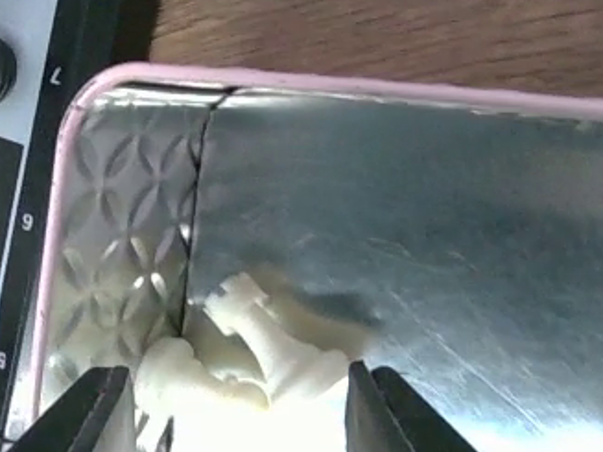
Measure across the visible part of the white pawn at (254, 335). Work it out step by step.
Actual span ≈ 2.8 cm
Endpoints: (210, 298), (323, 392)
Apparent span = √((323 - 210)² + (392 - 298)²) = 147 px
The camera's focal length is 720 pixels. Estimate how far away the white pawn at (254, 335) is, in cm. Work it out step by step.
Distance from the camera = focal length × actual span / apparent span = 720 × 2.8 / 147 = 13.7 cm
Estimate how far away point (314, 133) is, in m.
0.14
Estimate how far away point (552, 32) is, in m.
0.12
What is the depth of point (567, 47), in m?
0.12
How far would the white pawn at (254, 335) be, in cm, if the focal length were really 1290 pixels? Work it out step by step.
Distance from the camera = focal length × actual span / apparent span = 1290 × 2.8 / 147 = 24.6 cm
